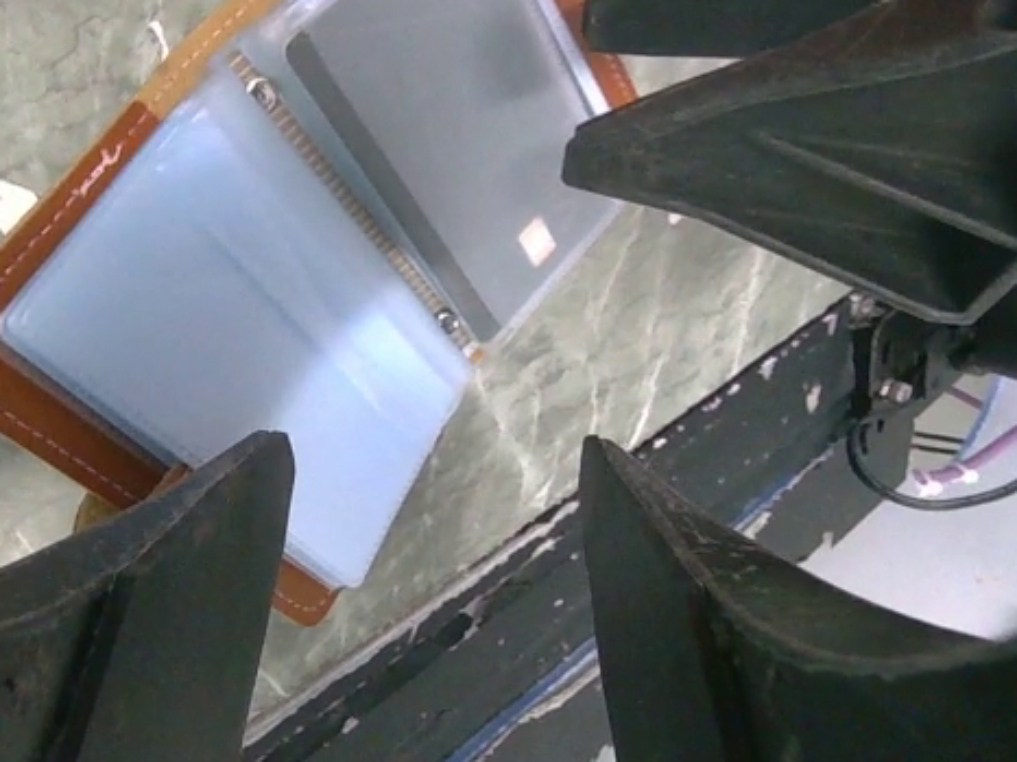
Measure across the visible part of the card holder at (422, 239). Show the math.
Physical size ≈ 9.6 cm
Edges: (168, 60), (491, 348)
Size in pixels = √((491 − 168)² + (348 − 60)²) = 433 px
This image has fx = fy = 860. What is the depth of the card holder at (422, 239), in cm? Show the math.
Distance = focal length × physical size / size in pixels = 860 × 9.6 / 433 = 19.1 cm
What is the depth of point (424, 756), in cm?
25.7
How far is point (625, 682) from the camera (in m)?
0.109
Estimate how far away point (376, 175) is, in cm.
17.7
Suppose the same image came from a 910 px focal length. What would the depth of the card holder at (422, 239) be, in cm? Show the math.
Distance = focal length × physical size / size in pixels = 910 × 9.6 / 433 = 20.2 cm
